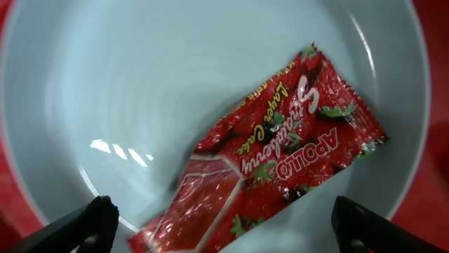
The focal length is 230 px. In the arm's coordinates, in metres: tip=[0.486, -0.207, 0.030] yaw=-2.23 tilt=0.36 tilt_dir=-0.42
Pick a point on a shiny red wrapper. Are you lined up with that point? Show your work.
Shiny red wrapper: pixel (273, 161)
Where the gripper would land: (226, 188)
Offset right in the image ≈ 0.023 m
Offset up in the image ≈ 0.014 m
Image right, in the arm's axes = (cos(yaw), sin(yaw)) = (cos(-2.23), sin(-2.23)) = (-0.612, -0.790)
Image up, in the arm's axes = (-sin(yaw), cos(yaw)) = (0.790, -0.612)
Move = offset right × image right + offset up × image up = 0.023 × (-0.612, -0.790) + 0.014 × (0.790, -0.612) = (-0.003, -0.027) m
New position = tip + move = (0.486, -0.207) + (-0.003, -0.027) = (0.483, -0.234) m
Distance to move = √((-0.003)² + (-0.027)²) = 0.027 m
Lined up (within 0.02 m)? 0.027 ≥ 0.02, so no
